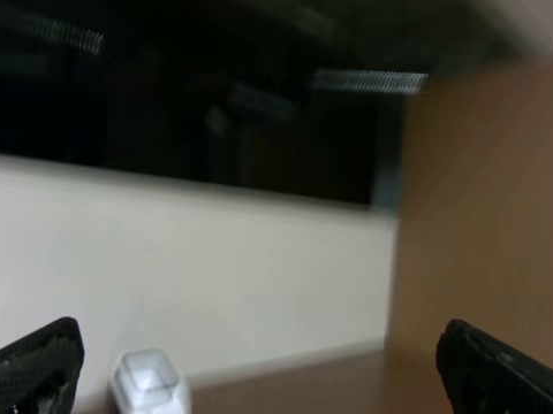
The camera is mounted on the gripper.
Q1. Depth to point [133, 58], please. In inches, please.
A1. Somewhere near 27.6in.

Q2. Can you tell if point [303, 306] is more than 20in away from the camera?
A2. Yep.

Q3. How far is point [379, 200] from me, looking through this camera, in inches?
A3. 44.8in or so.

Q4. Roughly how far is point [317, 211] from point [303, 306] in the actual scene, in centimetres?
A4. Roughly 23.5cm.

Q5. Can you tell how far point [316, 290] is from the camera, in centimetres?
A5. It's roughly 93.7cm from the lens.

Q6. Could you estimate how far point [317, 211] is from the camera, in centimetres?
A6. Approximately 92.2cm.

